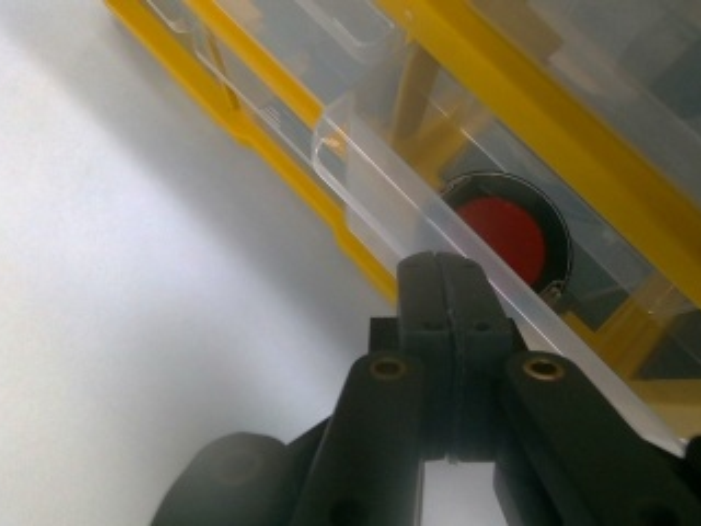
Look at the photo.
Query: The point at (360, 351) — depth? Reply in plain English.
Result: Estimated at 11.5 inches.
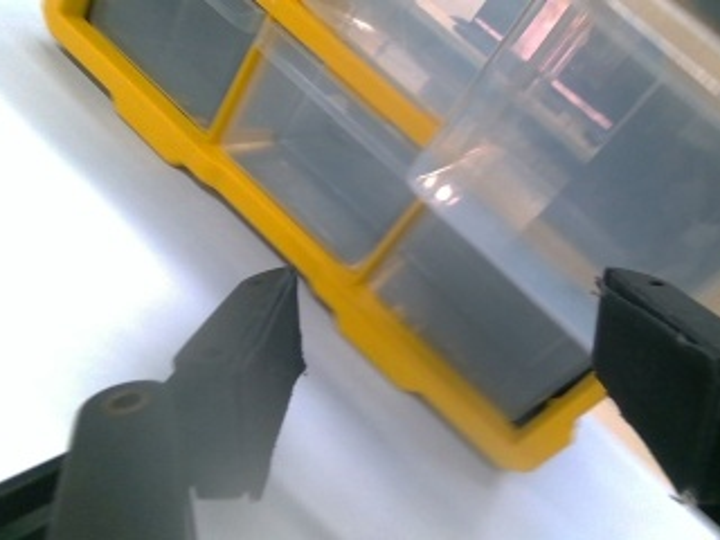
Query: The point at (329, 293) — depth? Reply in plain English.
Result: Estimated at 10.8 inches.
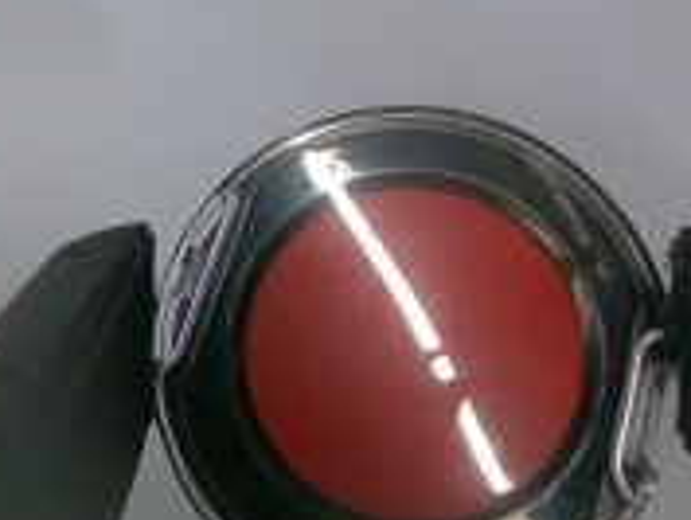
Query: The point at (638, 412) — depth? Reply in plain English.
Result: Estimated at 3.6 inches.
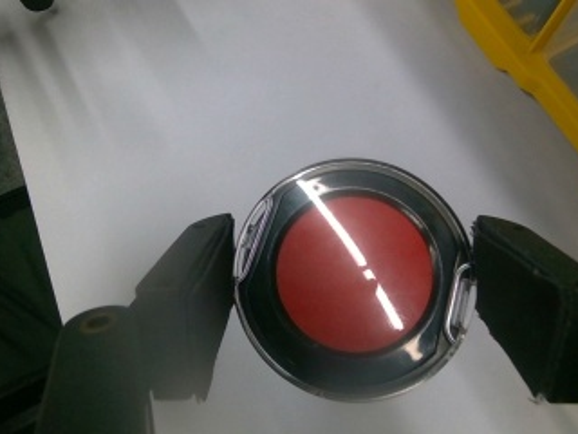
Query: The point at (161, 105) — depth? Reply in plain English.
Result: Estimated at 11.9 inches.
